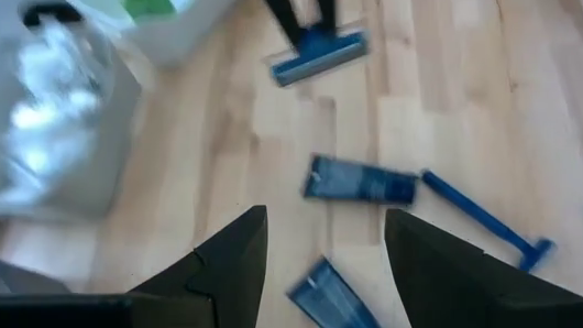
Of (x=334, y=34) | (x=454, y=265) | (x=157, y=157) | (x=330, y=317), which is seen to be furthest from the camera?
(x=157, y=157)

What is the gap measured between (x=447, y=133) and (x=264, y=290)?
0.736ft

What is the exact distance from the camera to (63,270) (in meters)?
0.348

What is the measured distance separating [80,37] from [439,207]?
1.319ft

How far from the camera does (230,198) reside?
35.1 cm

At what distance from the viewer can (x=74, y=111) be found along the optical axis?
343mm

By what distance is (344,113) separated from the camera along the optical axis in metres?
0.369

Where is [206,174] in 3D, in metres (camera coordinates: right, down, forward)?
(-0.087, 0.011, 0.367)

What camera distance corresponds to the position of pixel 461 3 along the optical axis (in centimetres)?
40.4

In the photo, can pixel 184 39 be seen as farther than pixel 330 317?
Yes

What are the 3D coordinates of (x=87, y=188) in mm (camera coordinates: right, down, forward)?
(-190, 23, 332)

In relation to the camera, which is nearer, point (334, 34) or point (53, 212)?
point (334, 34)

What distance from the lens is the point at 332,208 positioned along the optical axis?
0.330 m

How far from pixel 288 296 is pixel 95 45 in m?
0.334

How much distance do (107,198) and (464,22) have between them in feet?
1.406

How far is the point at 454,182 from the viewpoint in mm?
321

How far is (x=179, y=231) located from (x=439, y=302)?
0.306m

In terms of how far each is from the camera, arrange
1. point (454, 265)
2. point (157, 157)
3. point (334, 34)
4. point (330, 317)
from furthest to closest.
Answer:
1. point (157, 157)
2. point (330, 317)
3. point (334, 34)
4. point (454, 265)

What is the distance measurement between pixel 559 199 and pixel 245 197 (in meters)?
0.278

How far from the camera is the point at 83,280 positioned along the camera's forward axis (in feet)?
1.117

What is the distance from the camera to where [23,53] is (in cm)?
37.2

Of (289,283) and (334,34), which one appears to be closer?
(334,34)

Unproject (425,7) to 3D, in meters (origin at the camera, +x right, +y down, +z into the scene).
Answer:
(0.156, -0.183, 0.411)
